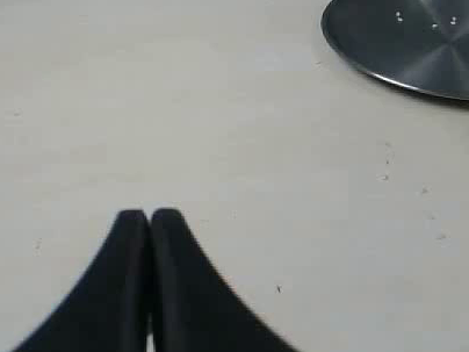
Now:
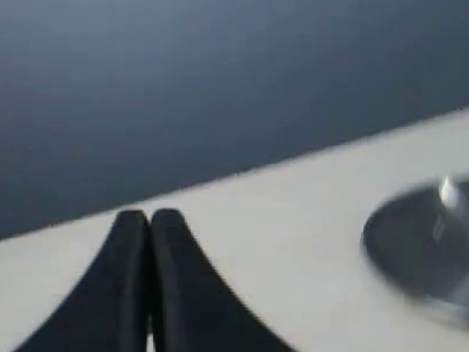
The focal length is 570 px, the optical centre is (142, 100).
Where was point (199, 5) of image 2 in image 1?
out of view
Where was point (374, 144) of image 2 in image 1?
out of view
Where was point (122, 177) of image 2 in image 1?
out of view
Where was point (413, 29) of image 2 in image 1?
out of view
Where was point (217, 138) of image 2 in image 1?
out of view
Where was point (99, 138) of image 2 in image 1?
out of view
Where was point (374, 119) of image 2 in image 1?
out of view
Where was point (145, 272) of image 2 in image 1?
on the gripper
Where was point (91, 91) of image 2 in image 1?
out of view
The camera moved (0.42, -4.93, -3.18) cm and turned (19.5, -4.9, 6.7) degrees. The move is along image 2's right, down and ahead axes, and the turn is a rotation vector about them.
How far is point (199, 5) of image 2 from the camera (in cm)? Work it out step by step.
In image 1: out of view, so can't triangulate
Depth ≈ 87.8 cm
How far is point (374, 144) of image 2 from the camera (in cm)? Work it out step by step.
In image 1: out of view, so can't triangulate
Depth ≈ 71.2 cm
